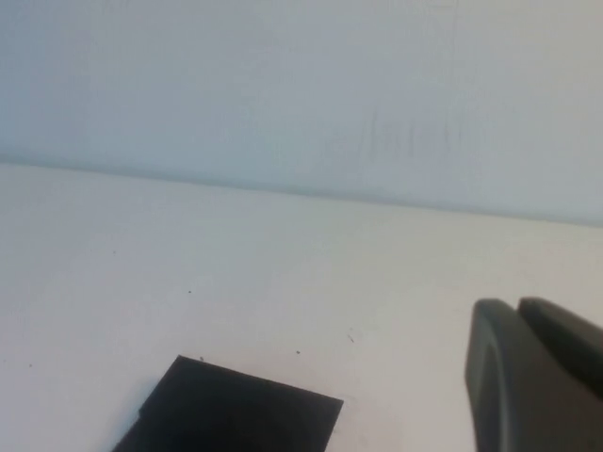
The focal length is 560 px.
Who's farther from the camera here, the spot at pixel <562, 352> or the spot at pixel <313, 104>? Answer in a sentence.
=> My answer is the spot at pixel <313, 104>.
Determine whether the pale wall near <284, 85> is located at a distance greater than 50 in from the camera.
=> no
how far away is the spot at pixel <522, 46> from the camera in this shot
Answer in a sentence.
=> The camera is 26.4 in from the spot at pixel <522, 46>.
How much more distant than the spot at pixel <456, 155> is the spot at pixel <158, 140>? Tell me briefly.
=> Roughly 4.7 in farther from the camera.
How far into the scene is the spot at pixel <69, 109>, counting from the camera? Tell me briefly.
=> Close to 35.8 in.
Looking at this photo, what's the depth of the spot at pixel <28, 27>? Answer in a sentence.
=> The camera is 32.7 in from the spot at pixel <28, 27>.
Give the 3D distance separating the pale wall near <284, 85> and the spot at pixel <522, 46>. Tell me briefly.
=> 11.8 in or so.
